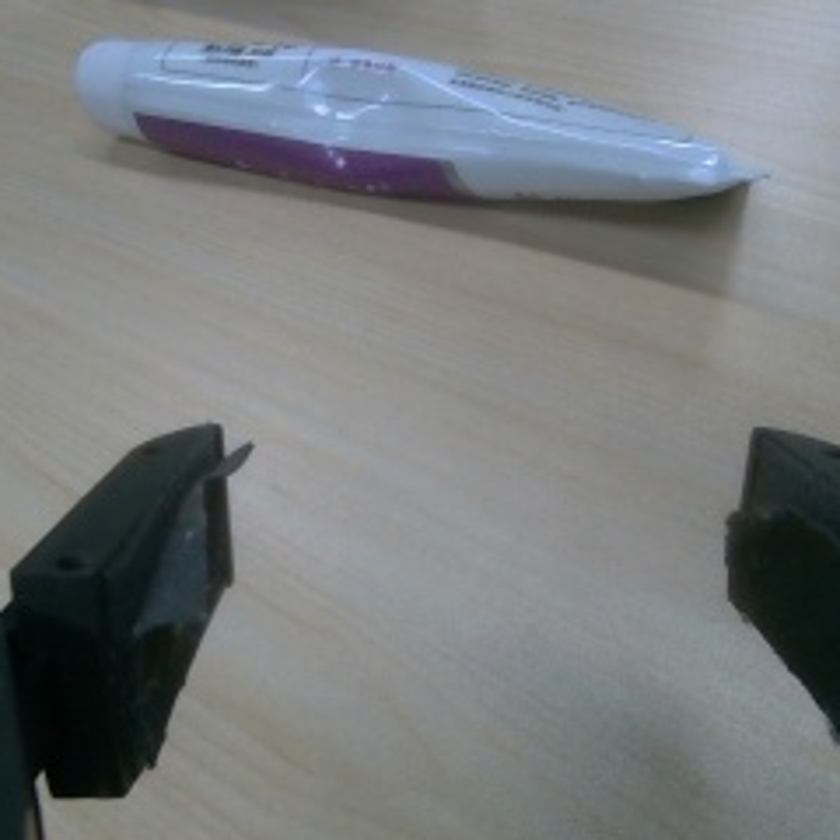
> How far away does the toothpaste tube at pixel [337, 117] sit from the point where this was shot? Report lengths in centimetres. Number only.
20.7
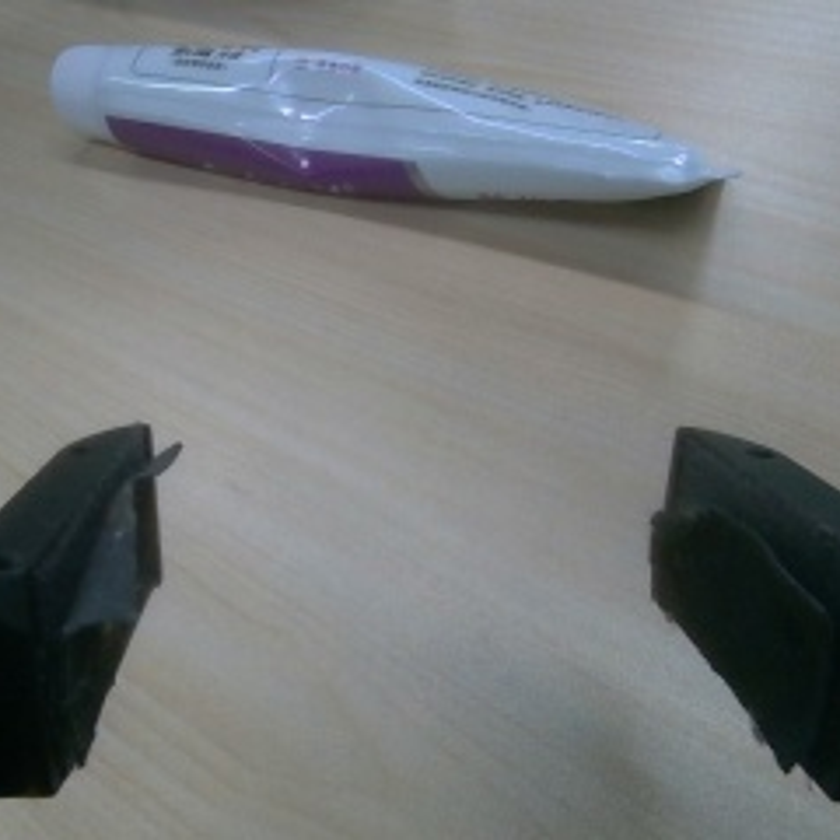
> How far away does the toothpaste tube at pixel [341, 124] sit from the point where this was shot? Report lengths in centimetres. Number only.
20.3
